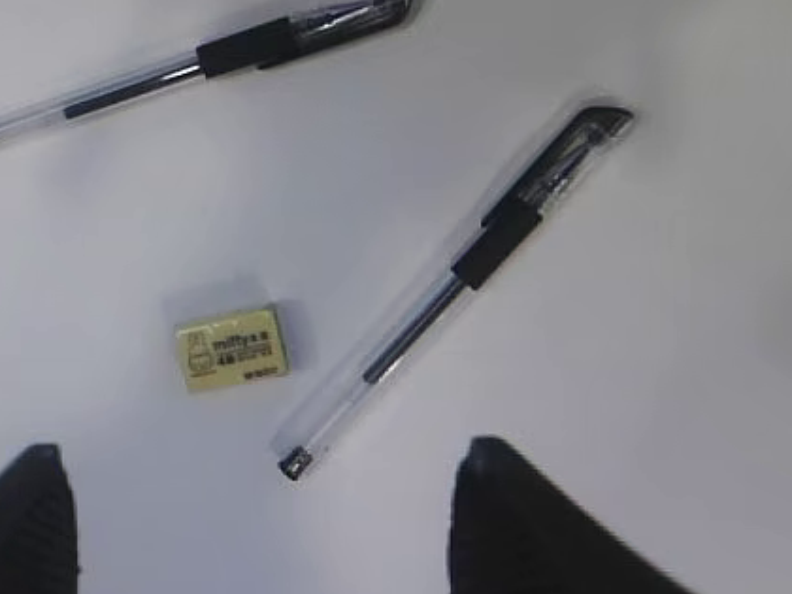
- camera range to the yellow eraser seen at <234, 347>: 0.287 metres
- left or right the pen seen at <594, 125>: right
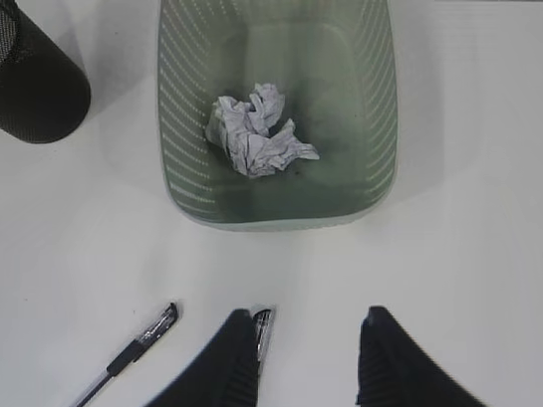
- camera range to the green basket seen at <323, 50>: 0.413 metres
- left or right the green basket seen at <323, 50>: right
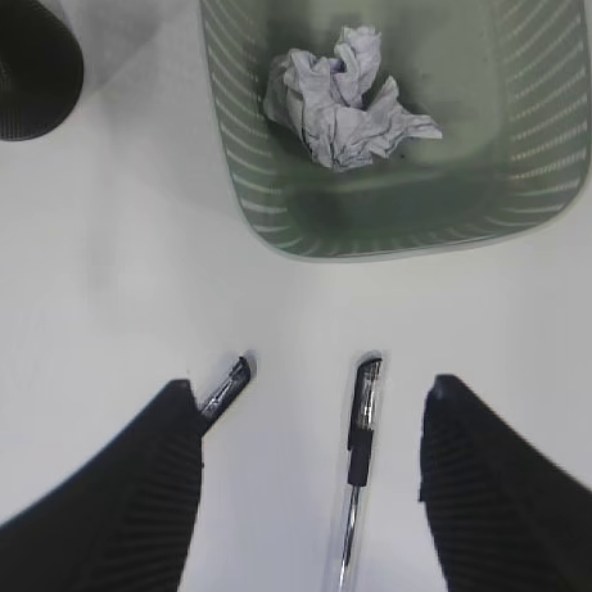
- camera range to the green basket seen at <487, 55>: 0.342 metres
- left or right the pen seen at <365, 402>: right
